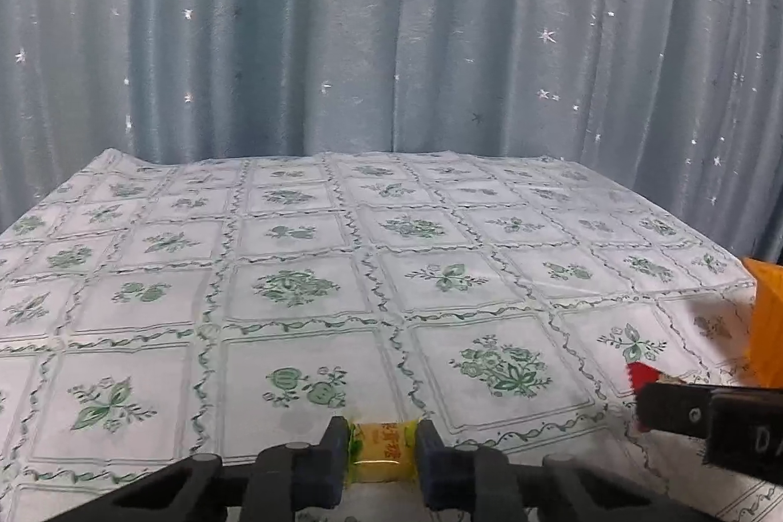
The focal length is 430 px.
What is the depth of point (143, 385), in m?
0.19
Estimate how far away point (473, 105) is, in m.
0.63
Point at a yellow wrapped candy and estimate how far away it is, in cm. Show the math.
Position in the image: (382, 456)
Edge pixels: (380, 423), (382, 482)
Span in the image = √((382 − 380)² + (482 − 423)²) = 59 px
Real span ≈ 2.2 cm
Distance = focal length × real span / span in the image = 430 × 2.2 / 59 = 16.0 cm
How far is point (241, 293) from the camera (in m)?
0.26
